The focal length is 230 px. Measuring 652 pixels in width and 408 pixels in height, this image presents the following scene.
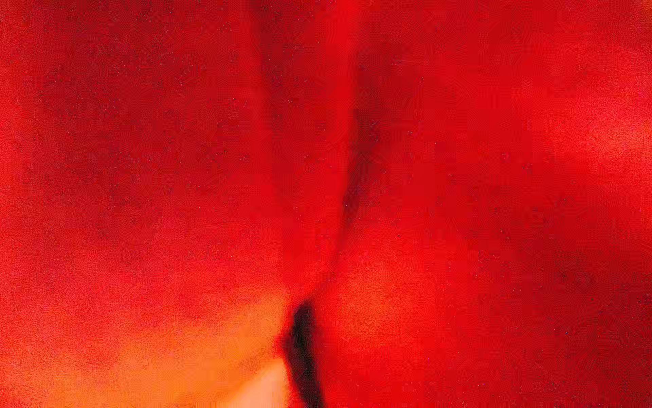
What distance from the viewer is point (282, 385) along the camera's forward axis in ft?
0.19

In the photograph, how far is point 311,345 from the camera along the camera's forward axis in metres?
0.06
